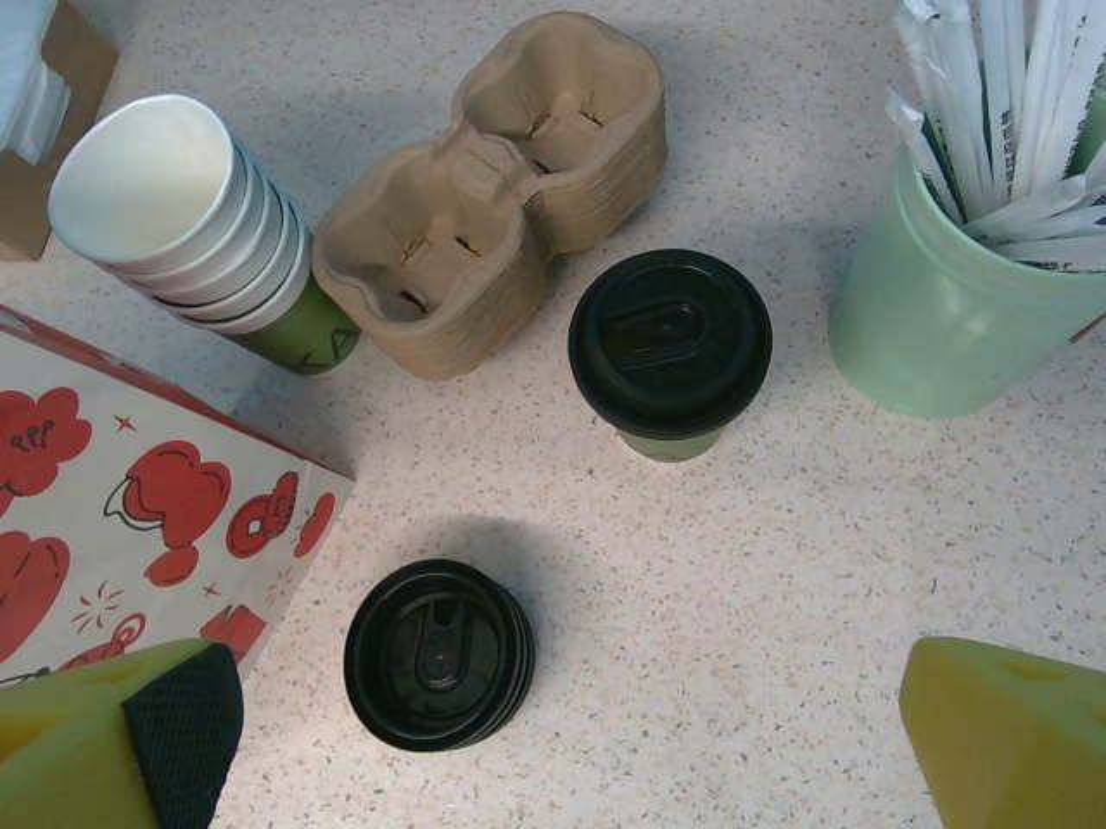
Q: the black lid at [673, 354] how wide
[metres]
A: approx. 0.088 m
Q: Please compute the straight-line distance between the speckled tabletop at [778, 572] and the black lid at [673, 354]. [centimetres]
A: approx. 15.3 cm
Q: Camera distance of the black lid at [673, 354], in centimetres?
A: approx. 28.5 cm
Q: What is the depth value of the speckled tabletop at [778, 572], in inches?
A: approx. 14.4 in
